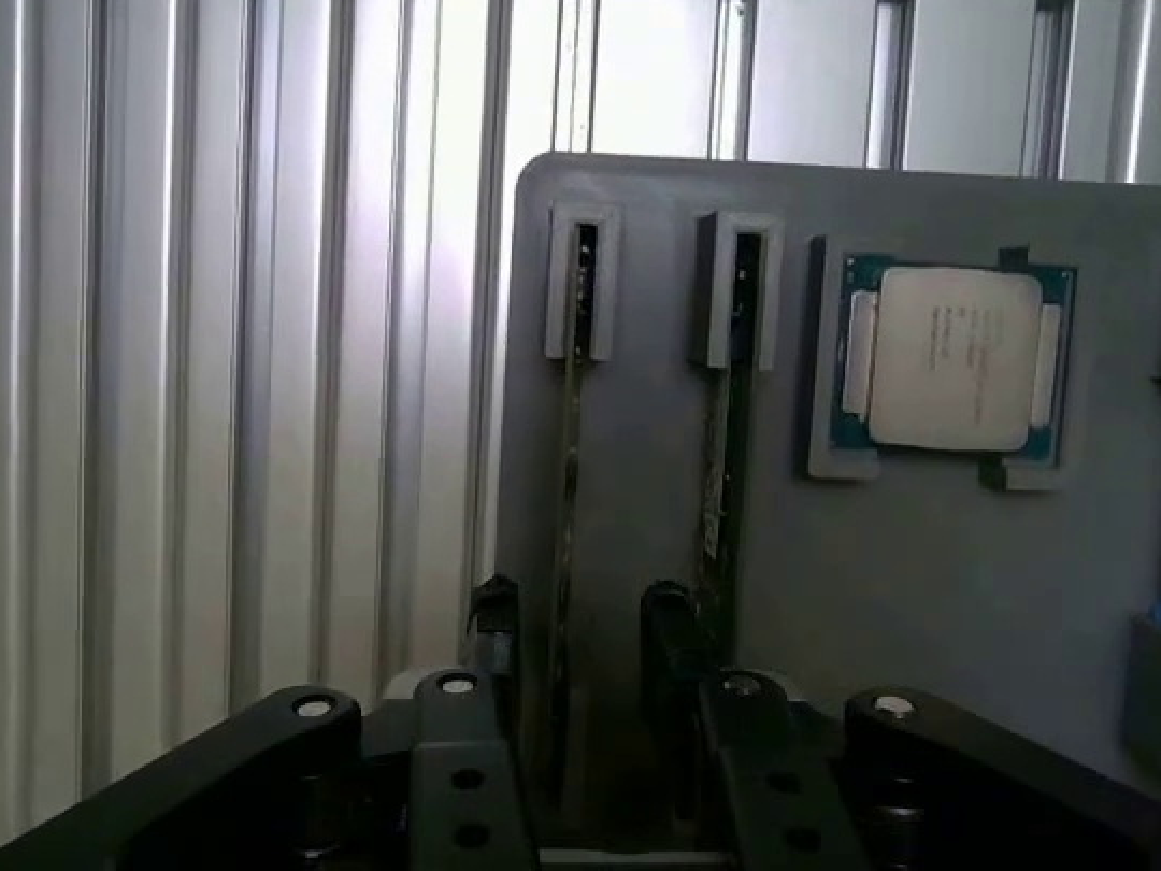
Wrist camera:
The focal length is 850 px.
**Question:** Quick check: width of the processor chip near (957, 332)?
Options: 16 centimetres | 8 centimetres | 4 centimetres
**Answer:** 4 centimetres

